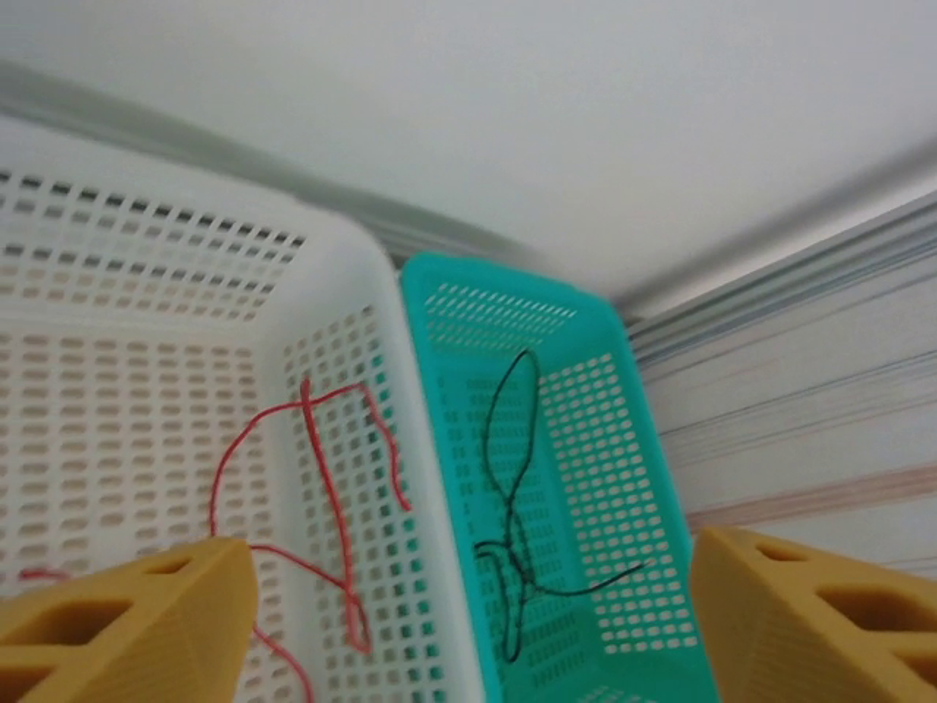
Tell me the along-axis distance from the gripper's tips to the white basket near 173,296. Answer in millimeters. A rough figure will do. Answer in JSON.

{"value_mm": 235}

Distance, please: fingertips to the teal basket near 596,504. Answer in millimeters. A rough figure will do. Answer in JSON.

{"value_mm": 450}

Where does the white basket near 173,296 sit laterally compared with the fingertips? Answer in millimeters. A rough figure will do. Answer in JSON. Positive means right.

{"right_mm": -169}

